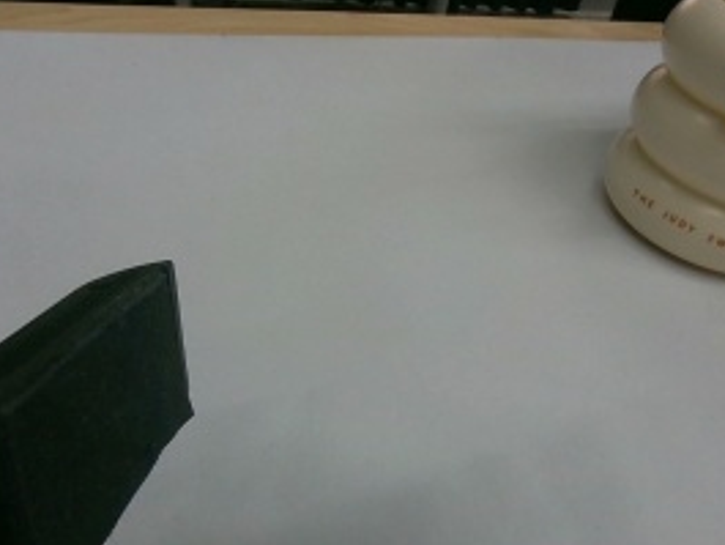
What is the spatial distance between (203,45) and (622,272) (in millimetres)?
263

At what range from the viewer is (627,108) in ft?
1.219

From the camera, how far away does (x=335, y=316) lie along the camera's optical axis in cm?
20.4

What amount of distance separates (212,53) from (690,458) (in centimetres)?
30.9

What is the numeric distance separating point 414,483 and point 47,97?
24.1 centimetres

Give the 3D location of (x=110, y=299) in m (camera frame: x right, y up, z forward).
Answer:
(-0.030, -0.003, 0.074)

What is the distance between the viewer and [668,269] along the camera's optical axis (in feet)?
0.816

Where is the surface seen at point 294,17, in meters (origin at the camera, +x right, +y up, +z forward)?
(-0.051, 0.192, 0.452)

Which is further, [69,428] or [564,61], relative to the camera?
[564,61]

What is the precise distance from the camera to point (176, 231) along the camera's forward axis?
22.6 centimetres

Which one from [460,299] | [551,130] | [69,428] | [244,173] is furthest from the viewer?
[551,130]

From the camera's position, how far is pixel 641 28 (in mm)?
572

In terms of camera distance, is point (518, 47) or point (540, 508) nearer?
point (540, 508)

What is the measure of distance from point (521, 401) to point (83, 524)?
145mm

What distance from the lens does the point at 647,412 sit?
0.189 meters

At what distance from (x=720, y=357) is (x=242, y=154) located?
0.214m

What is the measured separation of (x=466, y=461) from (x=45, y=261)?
0.496 feet

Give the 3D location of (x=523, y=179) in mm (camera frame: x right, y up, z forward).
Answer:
(80, 46, 287)

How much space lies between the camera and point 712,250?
0.235 meters

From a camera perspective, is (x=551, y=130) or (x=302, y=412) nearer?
(x=302, y=412)

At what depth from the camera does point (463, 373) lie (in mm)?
192

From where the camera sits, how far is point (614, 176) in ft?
0.876

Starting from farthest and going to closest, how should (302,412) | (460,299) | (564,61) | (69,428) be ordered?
(564,61), (460,299), (302,412), (69,428)
